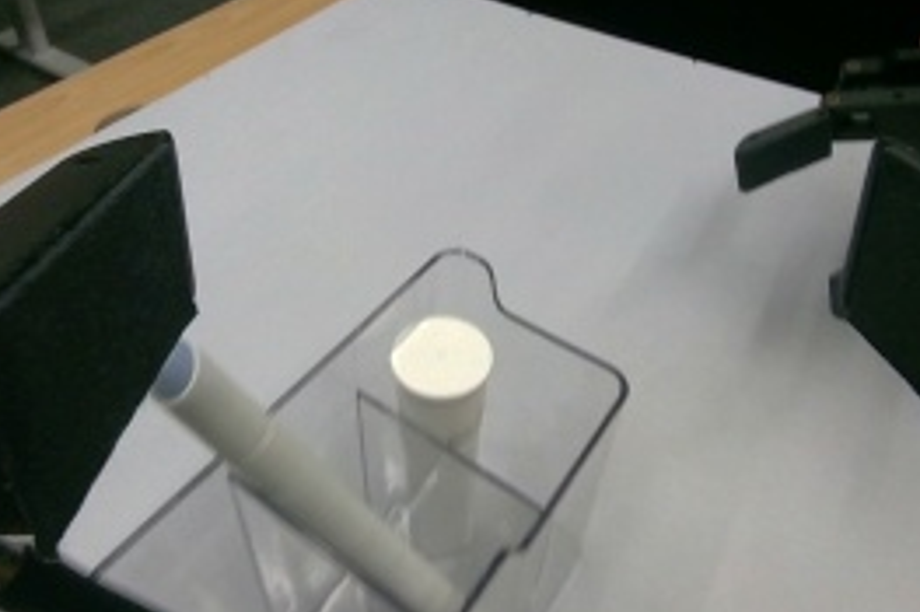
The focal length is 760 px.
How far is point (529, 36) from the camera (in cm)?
53.2
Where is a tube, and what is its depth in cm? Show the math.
Pixel: (439, 368)
Edges: (442, 316), (442, 554)
Apparent size = 554 - 316 = 238 px
Physical size ≈ 6.6 cm
Distance from the camera = focal length × physical size / apparent size = 760 × 6.6 / 238 = 21.1 cm
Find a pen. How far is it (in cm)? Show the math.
Pixel: (295, 473)
Edges: (284, 517), (330, 464)
Apparent size = √((330 - 284)² + (517 - 464)²) = 70 px
Physical size ≈ 1.5 cm
Distance from the camera = focal length × physical size / apparent size = 760 × 1.5 / 70 = 16.3 cm
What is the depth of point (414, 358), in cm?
20.5
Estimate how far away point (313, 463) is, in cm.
16.8
